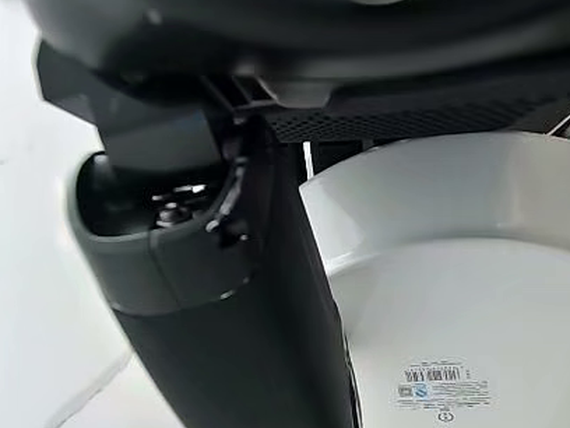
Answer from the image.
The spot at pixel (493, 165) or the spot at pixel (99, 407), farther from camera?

spot at pixel (99, 407)

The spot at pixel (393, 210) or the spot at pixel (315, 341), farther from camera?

spot at pixel (393, 210)

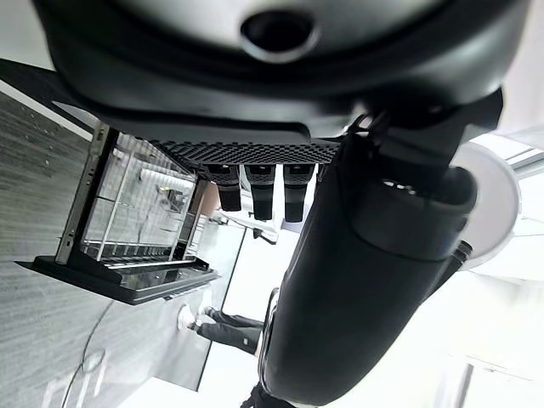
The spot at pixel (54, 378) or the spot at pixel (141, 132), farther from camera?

spot at pixel (54, 378)

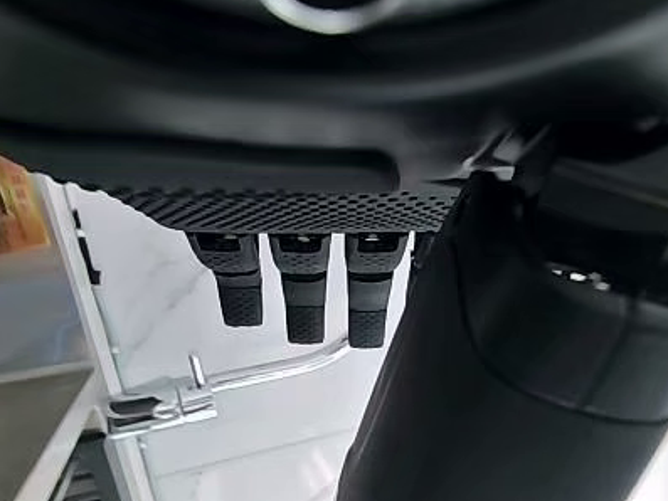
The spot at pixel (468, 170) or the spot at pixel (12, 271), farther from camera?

spot at pixel (12, 271)

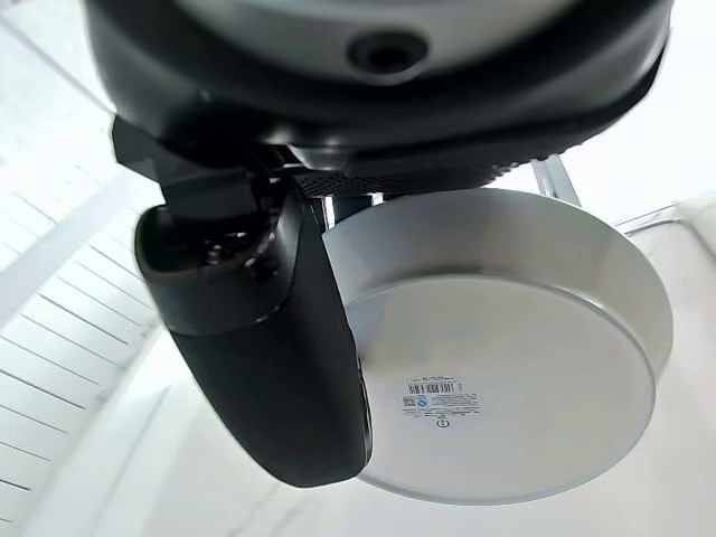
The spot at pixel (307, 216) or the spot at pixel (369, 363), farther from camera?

spot at pixel (369, 363)

